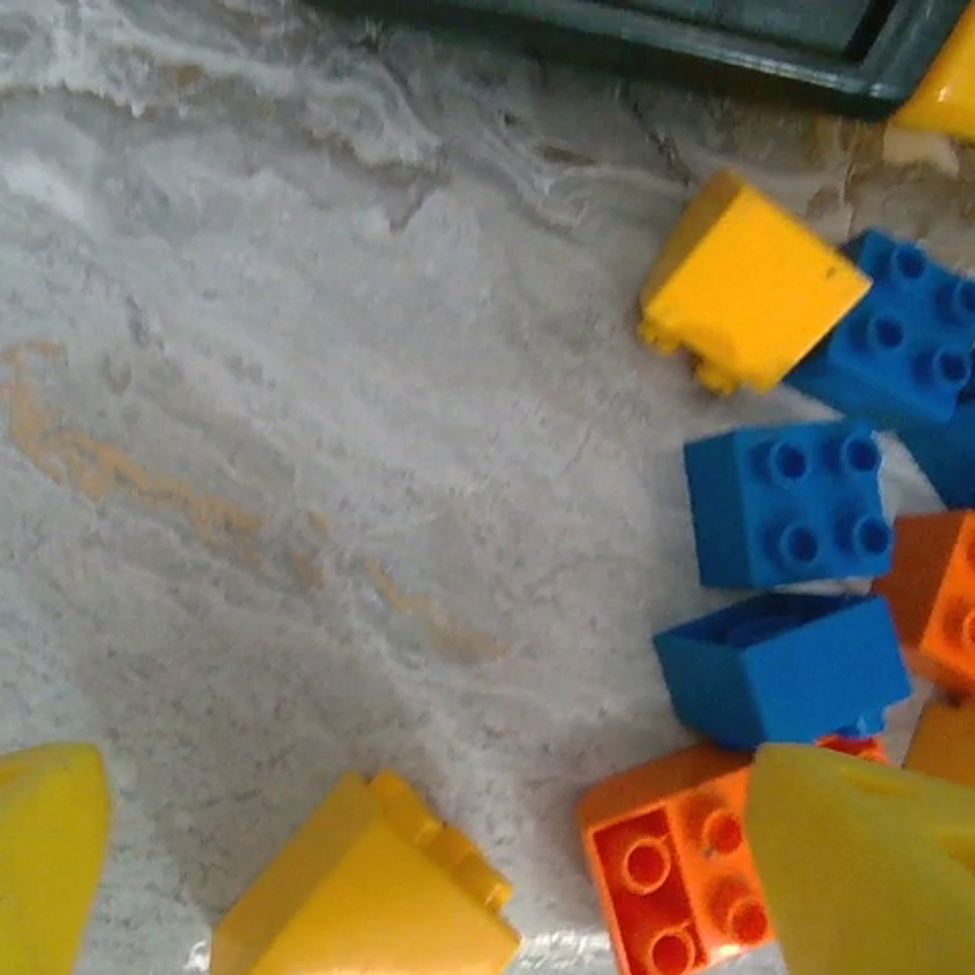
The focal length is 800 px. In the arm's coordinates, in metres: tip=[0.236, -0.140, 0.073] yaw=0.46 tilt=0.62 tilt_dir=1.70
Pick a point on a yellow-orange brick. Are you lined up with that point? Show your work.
Yellow-orange brick: pixel (746, 289)
Spot straight below the gripper: (355, 714)
Offset right in the picture ~ 0.071 m
Offset up in the picture ~ 0.080 m
Picture right, in the arm's axes = (cos(yaw), sin(yaw)) = (cos(0.46), sin(0.46)) = (0.896, 0.444)
Picture up, in the arm's axes = (-sin(yaw), cos(yaw)) = (-0.444, 0.896)
Move = offset right * picture right + offset up * picture up = 0.071 * (0.896, 0.444) + 0.080 * (-0.444, 0.896) = (0.028, 0.103) m
New position = tip + move = (0.236, -0.140) + (0.028, 0.103) = (0.264, -0.037) m
Distance to move = sqrt(0.028**2 + 0.103**2) = 0.107 m
Lined up (within 0.02 m)? 0.107 >= 0.02, so no
